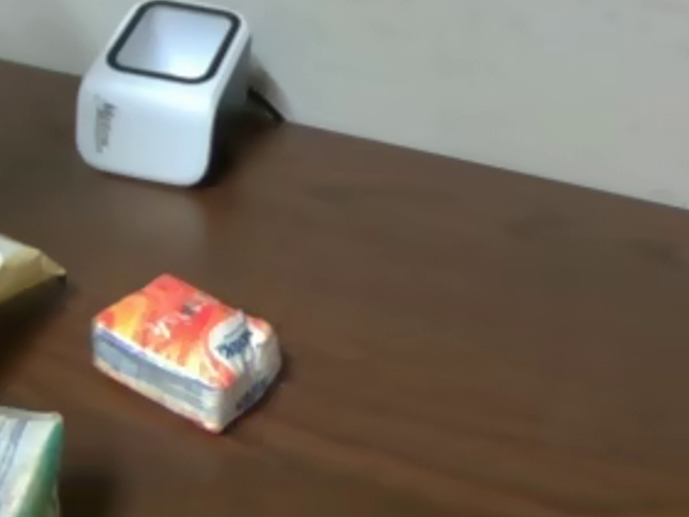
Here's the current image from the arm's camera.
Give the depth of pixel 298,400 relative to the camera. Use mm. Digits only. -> 365
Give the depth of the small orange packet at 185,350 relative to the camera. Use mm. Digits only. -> 336
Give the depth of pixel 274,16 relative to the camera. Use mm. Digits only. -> 604
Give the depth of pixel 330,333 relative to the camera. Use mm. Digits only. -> 411
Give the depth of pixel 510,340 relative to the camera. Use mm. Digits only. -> 426
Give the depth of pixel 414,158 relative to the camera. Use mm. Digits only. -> 612
